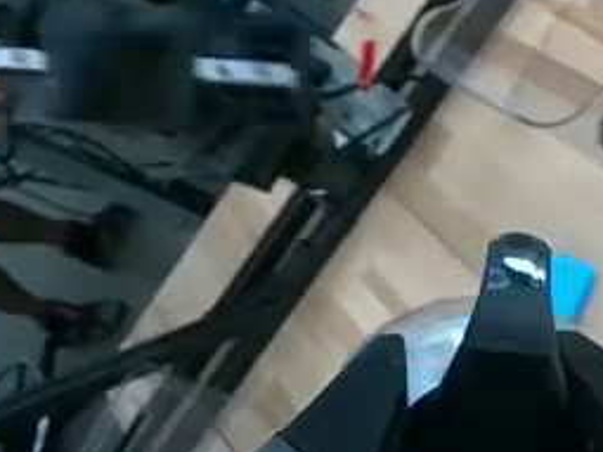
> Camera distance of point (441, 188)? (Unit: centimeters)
About 61.6 cm
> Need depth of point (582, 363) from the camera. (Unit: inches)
About 3.5 in
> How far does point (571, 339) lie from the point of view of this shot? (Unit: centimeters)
About 9.9 cm
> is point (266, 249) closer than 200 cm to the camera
Yep
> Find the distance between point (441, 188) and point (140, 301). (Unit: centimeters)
About 190.4 cm
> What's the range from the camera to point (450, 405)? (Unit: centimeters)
About 8.6 cm
